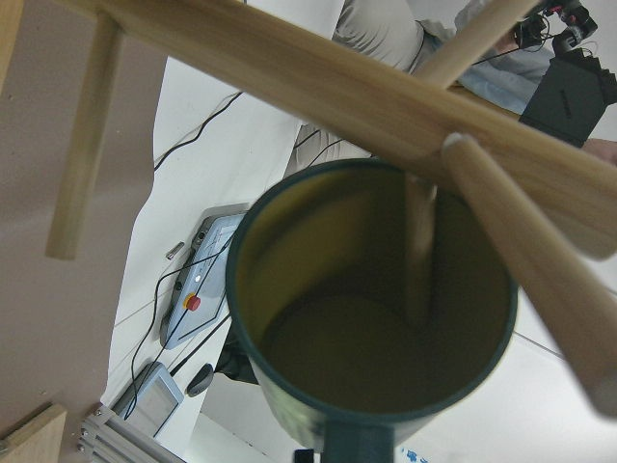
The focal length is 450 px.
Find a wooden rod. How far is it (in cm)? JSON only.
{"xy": [576, 309], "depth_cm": 7.2}
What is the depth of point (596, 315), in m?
0.069
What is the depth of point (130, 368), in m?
0.862
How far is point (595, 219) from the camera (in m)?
0.112
